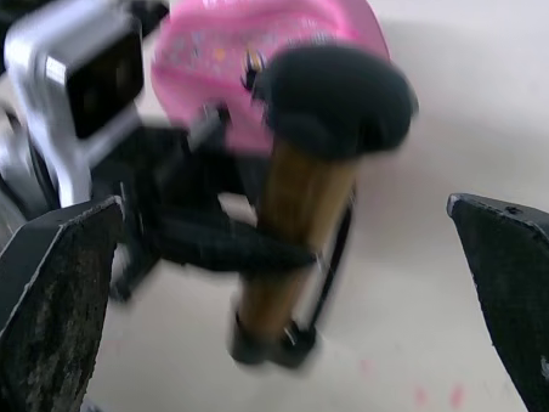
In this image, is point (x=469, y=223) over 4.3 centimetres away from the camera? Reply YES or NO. YES
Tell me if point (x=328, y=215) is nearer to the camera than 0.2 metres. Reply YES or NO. YES
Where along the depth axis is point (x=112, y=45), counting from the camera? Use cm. 16.9
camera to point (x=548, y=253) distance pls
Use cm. 7.5
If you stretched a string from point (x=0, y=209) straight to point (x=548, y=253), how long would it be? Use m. 0.249
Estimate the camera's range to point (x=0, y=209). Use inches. 9.5
